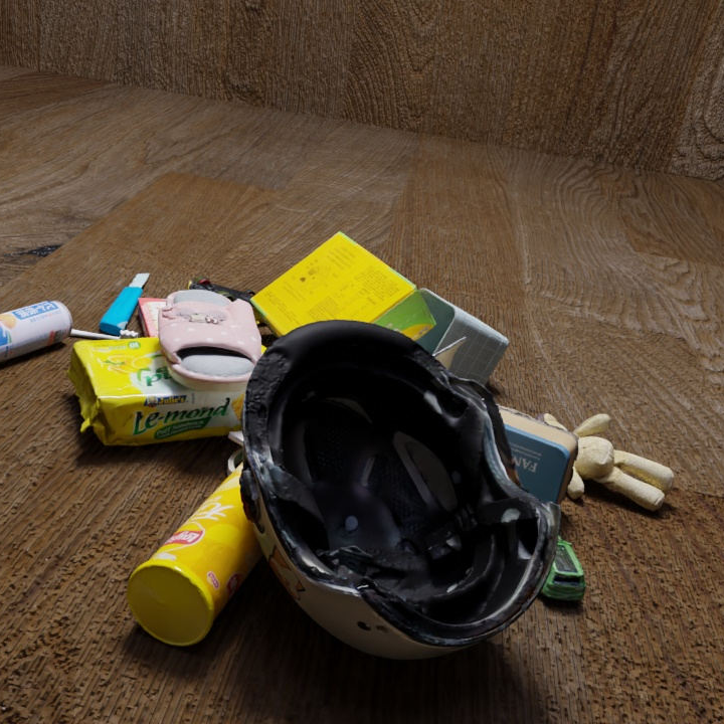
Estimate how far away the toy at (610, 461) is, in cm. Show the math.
Opposite edges: (571, 476), (674, 476)
Real size across the line of sight ≈ 11.1 cm
Size in the image = 674 - 571 = 103 px
Focal length ≈ 920 px
Depth = focal length * real size / size in the image = 920 * 11.1 / 103 = 99.1 cm
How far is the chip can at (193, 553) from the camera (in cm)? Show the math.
Opposite edges: (241, 463), (165, 643)
Real size across the line of sight ≈ 16.4 cm
Size in the image = sqrt((241 - 165)^2 + (643 - 463)^2) = 195 px
Depth = focal length * real size / size in the image = 920 * 16.4 / 195 = 77.4 cm
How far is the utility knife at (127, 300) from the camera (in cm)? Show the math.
Opposite edges: (139, 273), (107, 334)
Real size across the line of sight ≈ 9.6 cm
Size in the image = sqrt((139 - 107)^2 + (334 - 273)^2) = 69 px
Depth = focal length * real size / size in the image = 920 * 9.6 / 69 = 128.0 cm
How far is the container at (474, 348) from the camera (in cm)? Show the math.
Opposite edges: (418, 290), (508, 346)
Real size across the line of sight ≈ 13.5 cm
Size in the image = sqrt((508 - 418)^2 + (346 - 290)^2) = 106 px
Depth = focal length * real size / size in the image = 920 * 13.5 / 106 = 117.2 cm
